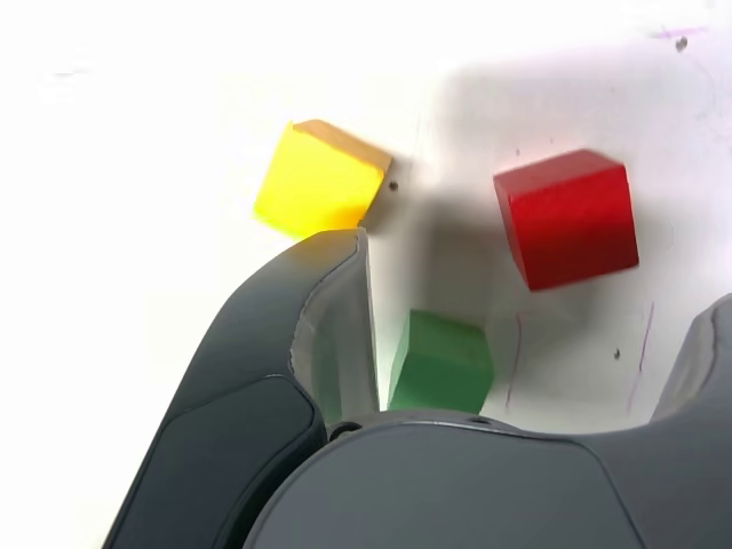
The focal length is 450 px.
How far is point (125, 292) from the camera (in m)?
0.245
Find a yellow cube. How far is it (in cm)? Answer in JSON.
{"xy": [319, 180], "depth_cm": 16.7}
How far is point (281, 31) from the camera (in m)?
0.184
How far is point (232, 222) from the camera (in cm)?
22.1
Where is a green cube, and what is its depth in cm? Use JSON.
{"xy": [440, 364], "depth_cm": 19.4}
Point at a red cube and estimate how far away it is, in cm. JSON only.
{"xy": [566, 219], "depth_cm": 16.1}
